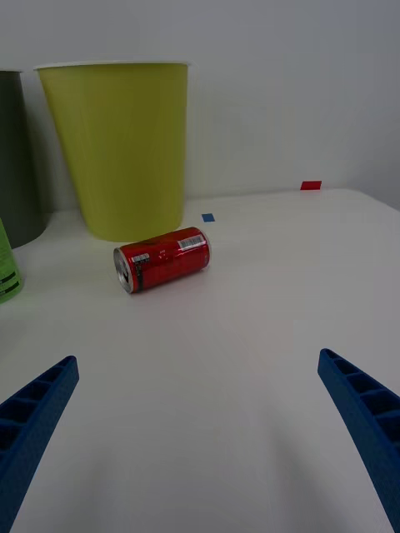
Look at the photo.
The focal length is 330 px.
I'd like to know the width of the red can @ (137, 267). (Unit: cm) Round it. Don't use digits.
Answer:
Five centimetres
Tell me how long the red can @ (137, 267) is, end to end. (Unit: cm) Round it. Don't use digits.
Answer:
Eleven centimetres
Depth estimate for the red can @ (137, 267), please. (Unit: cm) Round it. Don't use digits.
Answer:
Thirty-five centimetres
